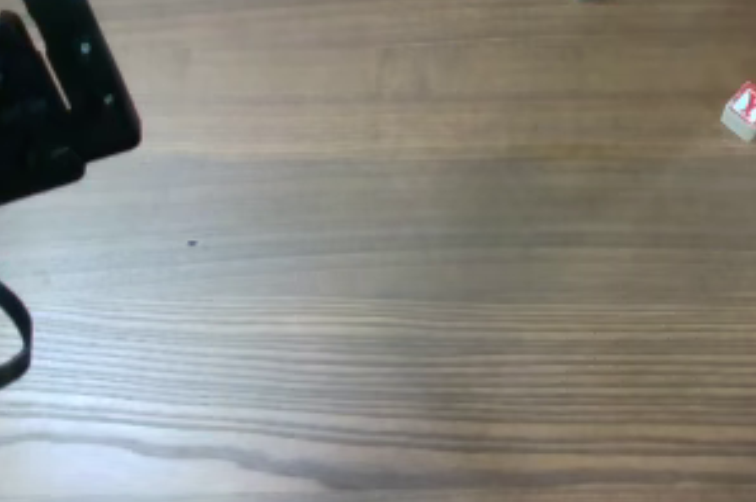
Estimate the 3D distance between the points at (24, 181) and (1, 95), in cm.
3.4
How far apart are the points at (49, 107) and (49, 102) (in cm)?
0.2
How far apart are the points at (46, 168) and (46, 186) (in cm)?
0.7
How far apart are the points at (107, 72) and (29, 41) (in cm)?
3.5
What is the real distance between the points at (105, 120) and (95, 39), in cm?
3.2
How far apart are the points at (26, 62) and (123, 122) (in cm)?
4.8
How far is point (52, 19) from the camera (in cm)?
42.6
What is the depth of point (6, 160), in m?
0.419
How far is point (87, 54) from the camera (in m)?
0.430
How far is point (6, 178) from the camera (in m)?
0.422
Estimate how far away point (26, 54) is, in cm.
40.4
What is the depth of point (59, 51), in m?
0.426
